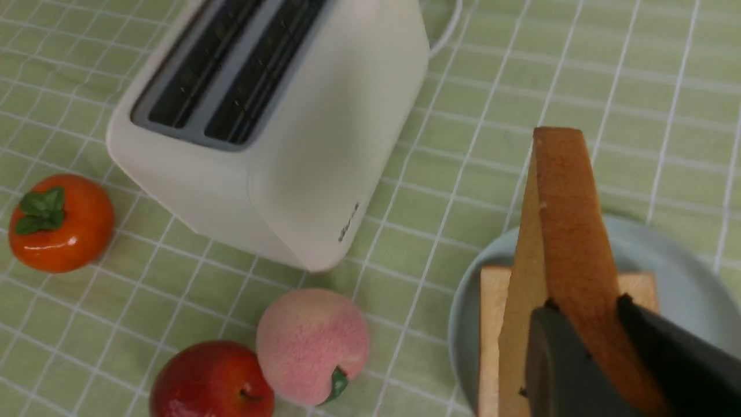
If you cropped rows off the bottom of the photo one at a time, which of the red apple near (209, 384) or the orange persimmon would disappear first?
A. the orange persimmon
B. the red apple
=> B
If a wiper moved rightward across the whole photo, which would it pass later, the pink peach or the orange persimmon?
A. the orange persimmon
B. the pink peach
=> B
Should a gripper that must stay clear of the orange persimmon avoid moving left from the pink peach, as seen by the camera?
A. no
B. yes
=> B
Hooking the plate near (698, 306) and towing it leftward across the picture would take it which way, toward the centre or away from the centre?
A. toward the centre
B. away from the centre
=> A
Sweeping your eyes across from the right edge, would the plate near (698, 306) be seen after or before the midpoint?
A. before
B. after
=> A
